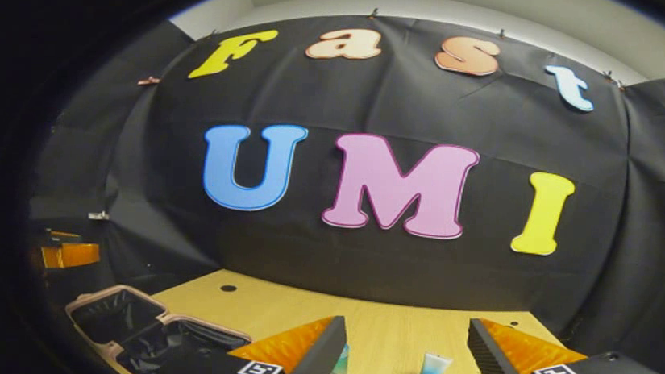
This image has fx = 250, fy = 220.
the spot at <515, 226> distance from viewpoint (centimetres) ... 54
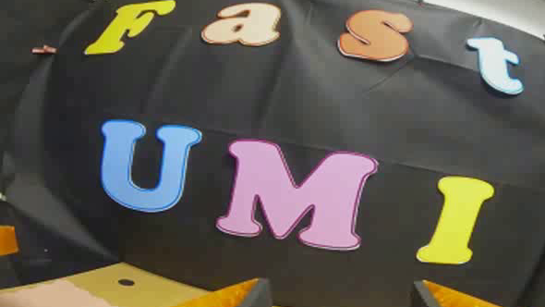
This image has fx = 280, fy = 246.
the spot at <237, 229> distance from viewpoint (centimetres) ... 73
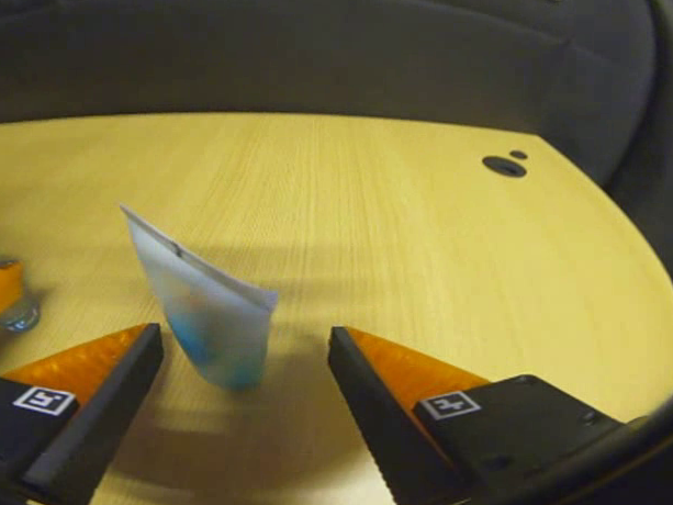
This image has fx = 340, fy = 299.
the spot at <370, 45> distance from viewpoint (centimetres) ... 36
